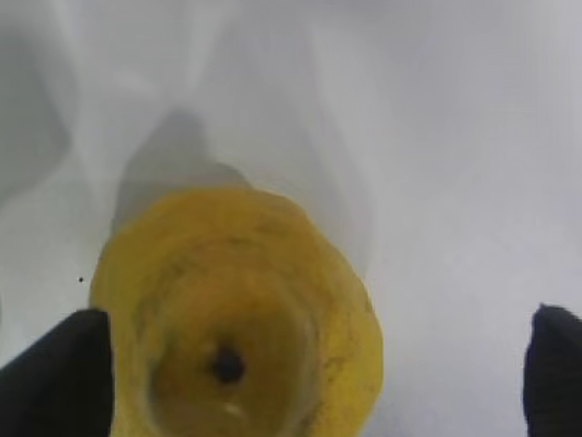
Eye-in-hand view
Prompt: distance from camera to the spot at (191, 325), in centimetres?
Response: 12.3 cm

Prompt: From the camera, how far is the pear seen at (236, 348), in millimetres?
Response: 119 mm

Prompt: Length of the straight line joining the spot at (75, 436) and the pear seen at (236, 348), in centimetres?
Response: 2.8 cm

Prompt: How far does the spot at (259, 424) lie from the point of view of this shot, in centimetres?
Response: 12.3 cm

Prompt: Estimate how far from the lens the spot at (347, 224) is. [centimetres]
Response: 20.7 cm

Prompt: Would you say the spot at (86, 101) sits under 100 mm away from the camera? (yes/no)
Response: no

